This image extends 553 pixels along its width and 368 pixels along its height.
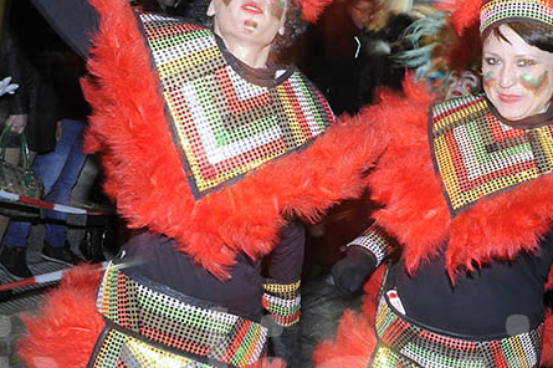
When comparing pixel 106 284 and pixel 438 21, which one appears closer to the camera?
pixel 106 284

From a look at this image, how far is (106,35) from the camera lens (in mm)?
2185

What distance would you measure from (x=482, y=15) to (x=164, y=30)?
0.99m

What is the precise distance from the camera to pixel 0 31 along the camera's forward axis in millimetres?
6033

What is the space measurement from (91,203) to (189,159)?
456cm

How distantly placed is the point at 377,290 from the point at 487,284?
532mm

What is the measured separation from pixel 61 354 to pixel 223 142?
2.51 ft

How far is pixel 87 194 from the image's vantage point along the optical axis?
663 cm

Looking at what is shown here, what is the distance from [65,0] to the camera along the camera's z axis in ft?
7.30

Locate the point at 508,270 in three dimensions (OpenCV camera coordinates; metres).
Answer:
(0.72, 0.27, 2.34)

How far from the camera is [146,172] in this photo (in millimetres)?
2199

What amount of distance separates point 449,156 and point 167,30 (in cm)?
93

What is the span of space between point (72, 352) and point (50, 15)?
0.94m

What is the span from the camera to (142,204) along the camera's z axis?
2186 mm

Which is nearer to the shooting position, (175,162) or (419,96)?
(175,162)

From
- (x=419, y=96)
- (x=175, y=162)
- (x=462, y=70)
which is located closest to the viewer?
(x=175, y=162)

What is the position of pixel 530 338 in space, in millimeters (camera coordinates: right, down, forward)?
(814, 499, 2413)

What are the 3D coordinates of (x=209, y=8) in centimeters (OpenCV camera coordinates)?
(-20, -55, 247)

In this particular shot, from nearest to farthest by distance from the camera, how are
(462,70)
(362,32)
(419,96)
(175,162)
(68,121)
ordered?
1. (175,162)
2. (419,96)
3. (462,70)
4. (68,121)
5. (362,32)

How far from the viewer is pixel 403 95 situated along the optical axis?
9.50 ft

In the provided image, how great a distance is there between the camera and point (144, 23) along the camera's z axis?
222cm

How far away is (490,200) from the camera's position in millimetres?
2260
